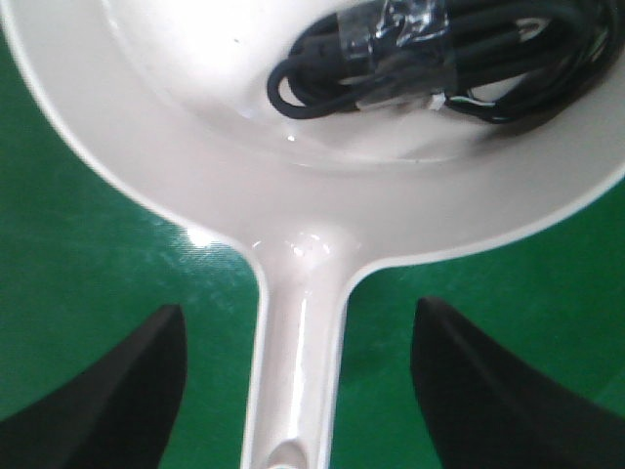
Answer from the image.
Q: How far are the pincers' tips from the handle (cm)? Roughly is fine. Digits only.
A: 5
